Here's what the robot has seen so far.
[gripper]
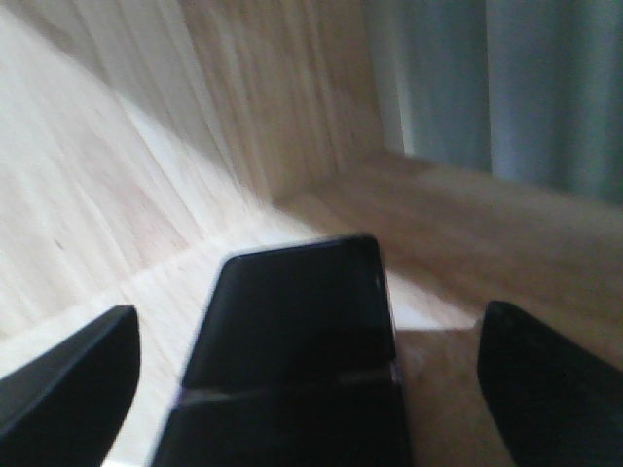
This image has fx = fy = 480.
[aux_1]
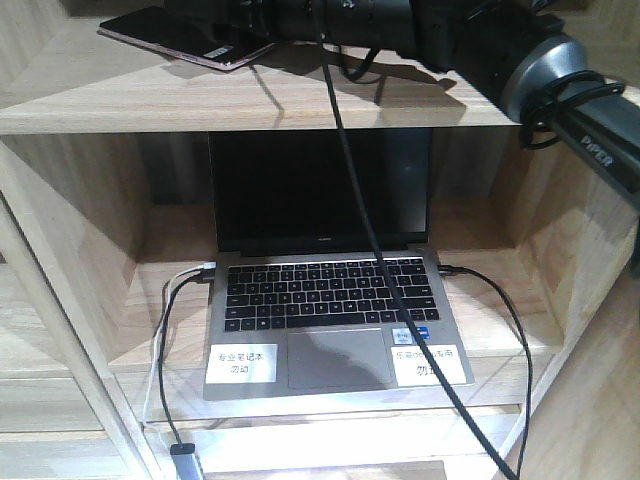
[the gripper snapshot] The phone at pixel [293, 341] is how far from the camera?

141mm

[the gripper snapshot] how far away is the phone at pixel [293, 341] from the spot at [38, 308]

148mm

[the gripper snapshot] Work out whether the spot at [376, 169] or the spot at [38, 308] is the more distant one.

the spot at [376, 169]

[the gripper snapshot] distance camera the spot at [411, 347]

166mm

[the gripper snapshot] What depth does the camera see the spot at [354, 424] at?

112mm

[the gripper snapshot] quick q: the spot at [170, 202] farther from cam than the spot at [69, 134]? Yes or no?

yes

